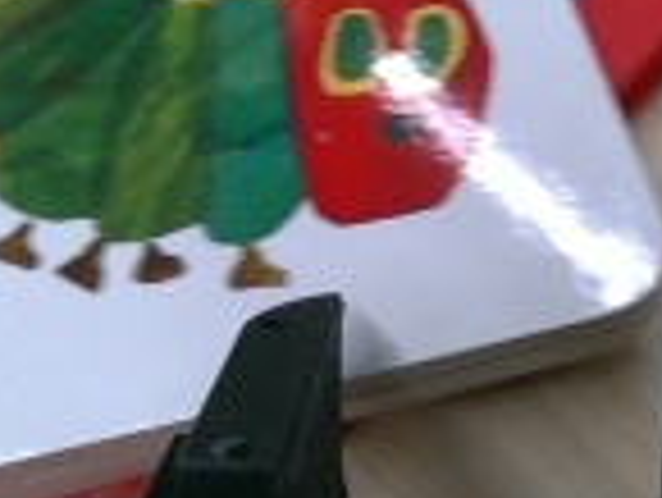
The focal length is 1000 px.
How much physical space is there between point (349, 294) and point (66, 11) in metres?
0.06

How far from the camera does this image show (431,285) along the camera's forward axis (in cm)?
10.1

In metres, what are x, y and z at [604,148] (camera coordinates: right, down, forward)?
(0.030, -0.011, 0.105)

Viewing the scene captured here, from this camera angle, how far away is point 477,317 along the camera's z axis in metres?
0.10

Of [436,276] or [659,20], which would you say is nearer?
[436,276]

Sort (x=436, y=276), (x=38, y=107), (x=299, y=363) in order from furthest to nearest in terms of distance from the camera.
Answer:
(x=38, y=107) > (x=436, y=276) > (x=299, y=363)

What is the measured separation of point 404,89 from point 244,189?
0.02 m

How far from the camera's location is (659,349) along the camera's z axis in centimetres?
12.3

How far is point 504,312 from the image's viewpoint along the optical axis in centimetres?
9.8

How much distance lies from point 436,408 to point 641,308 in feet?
0.12

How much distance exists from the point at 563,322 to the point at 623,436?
29 mm

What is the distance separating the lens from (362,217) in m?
0.11

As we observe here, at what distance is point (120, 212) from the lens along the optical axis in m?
0.11

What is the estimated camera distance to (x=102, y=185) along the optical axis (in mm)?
113

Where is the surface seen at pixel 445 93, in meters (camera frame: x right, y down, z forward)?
(0.013, -0.018, 0.115)

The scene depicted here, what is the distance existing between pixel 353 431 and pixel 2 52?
6.5 cm

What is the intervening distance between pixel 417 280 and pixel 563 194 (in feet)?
0.06

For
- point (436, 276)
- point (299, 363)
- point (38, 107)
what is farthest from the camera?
point (38, 107)

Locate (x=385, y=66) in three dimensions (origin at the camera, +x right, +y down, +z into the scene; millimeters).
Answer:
(7, -22, 119)

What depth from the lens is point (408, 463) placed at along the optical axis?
0.400 ft

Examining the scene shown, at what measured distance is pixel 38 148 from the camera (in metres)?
0.12

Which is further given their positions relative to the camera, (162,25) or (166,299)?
(162,25)

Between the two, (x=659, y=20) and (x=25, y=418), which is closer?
(x=25, y=418)
